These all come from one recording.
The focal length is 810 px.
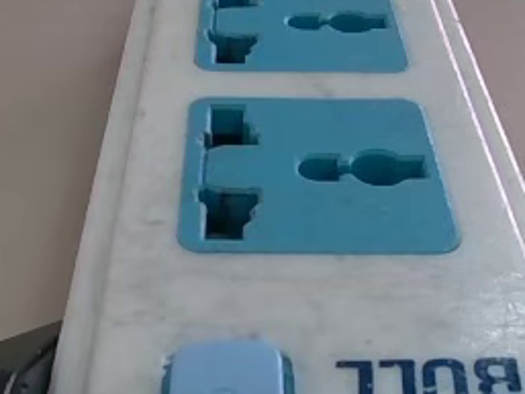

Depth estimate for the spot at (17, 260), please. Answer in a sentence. The spot at (17, 260) is at a depth of 14.4 centimeters.
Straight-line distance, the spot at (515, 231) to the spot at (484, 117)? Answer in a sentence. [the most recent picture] The distance of the spot at (515, 231) from the spot at (484, 117) is about 2.6 centimeters.
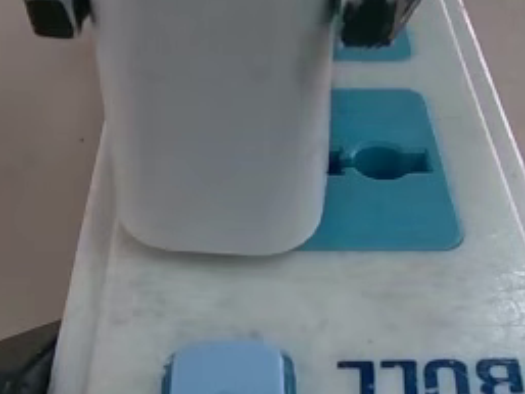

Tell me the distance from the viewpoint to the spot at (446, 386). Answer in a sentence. From where the picture was taken, the spot at (446, 386) is about 8.2 centimeters away.
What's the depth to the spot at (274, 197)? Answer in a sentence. The photo places the spot at (274, 197) at a depth of 9.0 centimeters.
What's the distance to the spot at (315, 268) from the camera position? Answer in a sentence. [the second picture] The spot at (315, 268) sits 9.5 centimeters from the camera.
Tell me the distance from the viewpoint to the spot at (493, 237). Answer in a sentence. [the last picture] The depth of the spot at (493, 237) is 10.0 centimeters.
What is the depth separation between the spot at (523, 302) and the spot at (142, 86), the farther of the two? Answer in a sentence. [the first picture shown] Relative to the spot at (523, 302), the spot at (142, 86) is further back by 3.8 centimeters.
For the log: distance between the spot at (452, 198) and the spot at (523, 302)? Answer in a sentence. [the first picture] Taking depth into account, the spot at (452, 198) and the spot at (523, 302) are 1.9 centimeters apart.
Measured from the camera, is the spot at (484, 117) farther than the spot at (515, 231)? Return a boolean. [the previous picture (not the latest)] true
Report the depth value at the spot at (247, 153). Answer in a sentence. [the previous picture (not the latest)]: Looking through the camera, the spot at (247, 153) is about 10.9 centimeters away.
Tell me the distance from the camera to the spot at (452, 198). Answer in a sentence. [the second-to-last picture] The z-distance from the camera to the spot at (452, 198) is 10.2 centimeters.
